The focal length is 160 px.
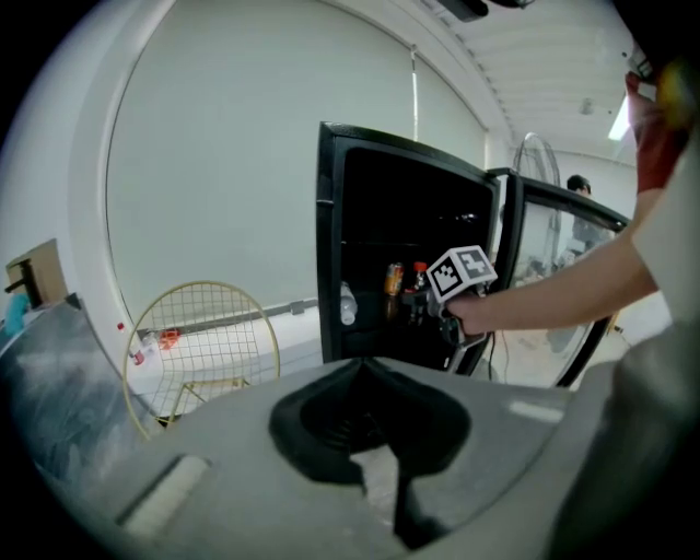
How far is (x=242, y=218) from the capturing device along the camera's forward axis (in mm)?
616

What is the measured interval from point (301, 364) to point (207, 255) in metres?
0.703

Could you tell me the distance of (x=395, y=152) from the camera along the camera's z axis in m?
0.206

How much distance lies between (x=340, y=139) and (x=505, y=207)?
333 mm

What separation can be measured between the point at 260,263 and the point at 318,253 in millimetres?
651

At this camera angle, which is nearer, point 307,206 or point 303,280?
point 307,206

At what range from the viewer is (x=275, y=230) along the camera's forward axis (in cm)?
71.5

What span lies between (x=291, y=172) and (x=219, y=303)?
725 mm

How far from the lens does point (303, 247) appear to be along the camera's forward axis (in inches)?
32.33

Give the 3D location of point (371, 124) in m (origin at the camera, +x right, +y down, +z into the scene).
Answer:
(0.073, -0.916, 0.781)

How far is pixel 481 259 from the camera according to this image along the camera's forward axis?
8.93 inches

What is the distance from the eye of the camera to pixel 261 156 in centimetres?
57.1

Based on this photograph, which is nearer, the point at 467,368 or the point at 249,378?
the point at 467,368

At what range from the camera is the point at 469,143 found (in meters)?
1.406

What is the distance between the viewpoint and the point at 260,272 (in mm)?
736

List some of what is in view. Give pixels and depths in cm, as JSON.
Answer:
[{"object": "black fridge", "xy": [328, 241], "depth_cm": 21.9}]

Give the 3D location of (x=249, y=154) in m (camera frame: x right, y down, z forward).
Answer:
(-0.473, -0.526, 0.540)
